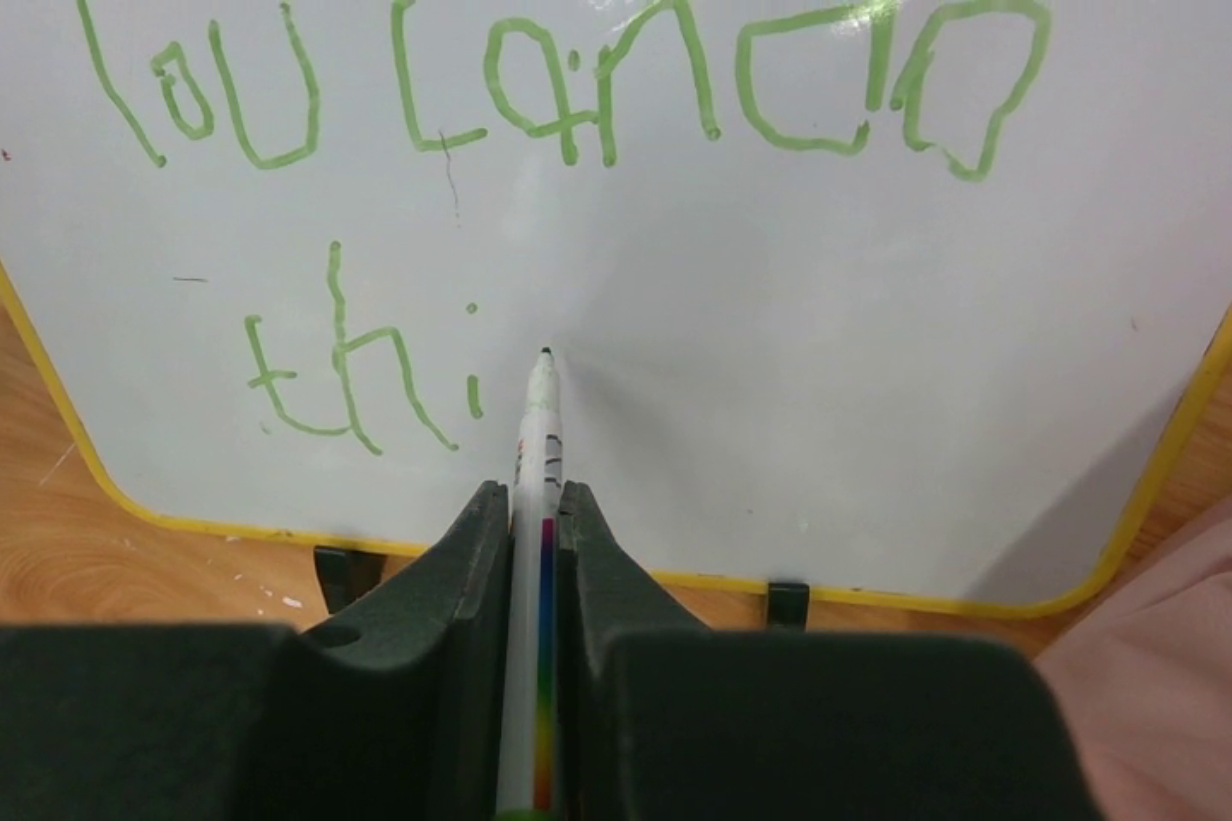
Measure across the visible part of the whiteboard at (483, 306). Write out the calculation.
Physical span ≈ 34.1 cm
Edges: (12, 306), (1227, 306)
Span in pixels = 1227 - 12 = 1215 px
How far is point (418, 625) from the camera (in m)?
0.078
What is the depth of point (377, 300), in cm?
21.0
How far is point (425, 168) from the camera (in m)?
0.185
